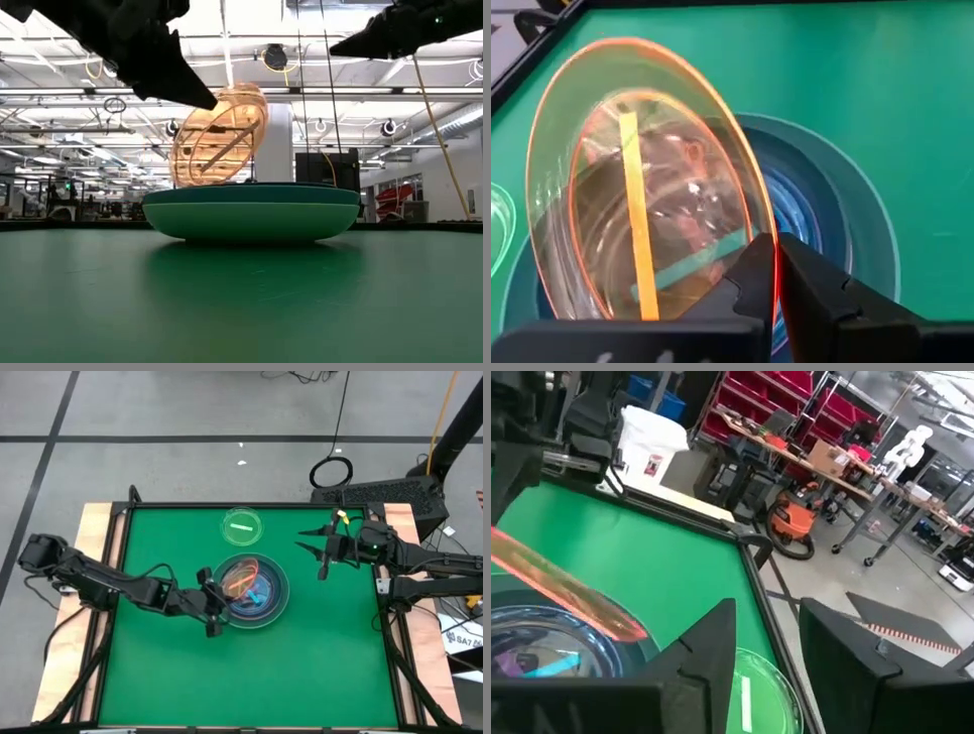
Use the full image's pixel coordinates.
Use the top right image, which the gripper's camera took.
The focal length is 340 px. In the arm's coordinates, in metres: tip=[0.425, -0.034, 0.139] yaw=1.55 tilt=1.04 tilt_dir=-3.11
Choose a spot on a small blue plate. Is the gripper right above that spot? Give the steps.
Small blue plate: at (808, 212)
Spot straight below the gripper: (778, 361)
Gap right in the image ≈ 0.024 m
Gap up in the image ≈ 0.073 m
Image right, in the arm's axes = (cos(yaw), sin(yaw)) = (cos(1.55), sin(1.55)) = (0.021, 1.000)
Image up, in the arm's axes = (-sin(yaw), cos(yaw)) = (-1.000, 0.021)
Move = gap right * image right + gap up * image up = 0.024 * (0.021, 1.000) + 0.073 * (-1.000, 0.021) = (-0.072, 0.026) m
Target = tip + move = (0.425, -0.034) + (-0.072, 0.026) = (0.353, -0.008) m
Distance to move = sqrt((-0.072)^2 + 0.026^2) = 0.077 m
Lined up (within 0.02 m)? 0.077 >= 0.02, so no
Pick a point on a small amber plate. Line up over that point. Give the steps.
Small amber plate: at (645, 190)
Spot straight below the gripper: (778, 361)
Gap right in the image ≈ -0.048 m
Gap up in the image ≈ 0.030 m
Image right, in the arm's axes = (cos(yaw), sin(yaw)) = (cos(1.55), sin(1.55)) = (0.021, 1.000)
Image up, in the arm's axes = (-sin(yaw), cos(yaw)) = (-1.000, 0.021)
Move = gap right * image right + gap up * image up = -0.048 * (0.021, 1.000) + 0.030 * (-1.000, 0.021) = (-0.031, -0.047) m
Target = tip + move = (0.425, -0.034) + (-0.031, -0.047) = (0.394, -0.081) m
Distance to move = sqrt((-0.031)^2 + (-0.047)^2) = 0.056 m
Lined up to begin with (within 0.02 m)? 0.056 >= 0.02, so no
